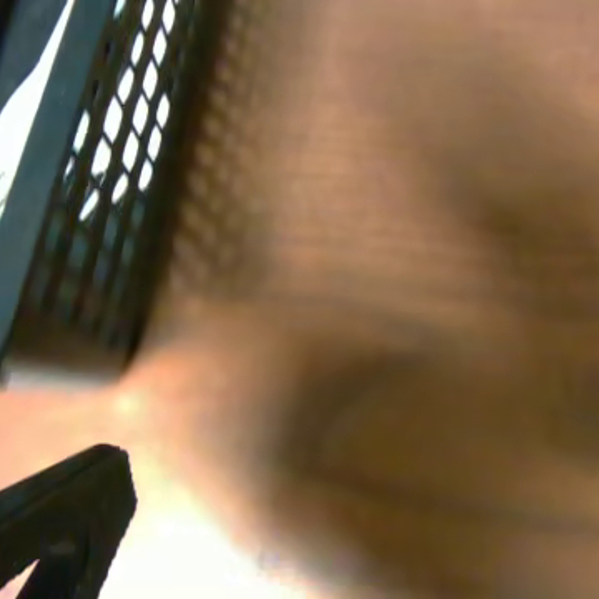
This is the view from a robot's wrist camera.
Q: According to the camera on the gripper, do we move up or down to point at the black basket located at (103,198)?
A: Up.
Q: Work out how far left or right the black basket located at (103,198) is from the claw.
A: Left by 0.071 m.
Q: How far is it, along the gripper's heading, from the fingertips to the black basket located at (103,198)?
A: Around 0.063 m.
